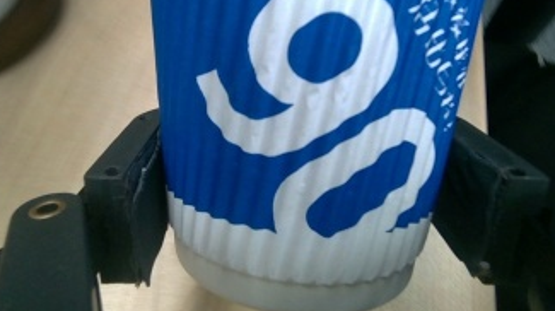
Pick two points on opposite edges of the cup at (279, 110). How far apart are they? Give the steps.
True span ~ 5.3 cm
Endpoints: (161, 110), (455, 110)
Span in pixels = 455 - 161 = 294 px
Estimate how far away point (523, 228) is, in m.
0.067
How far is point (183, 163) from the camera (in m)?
0.068
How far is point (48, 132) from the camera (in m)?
0.166
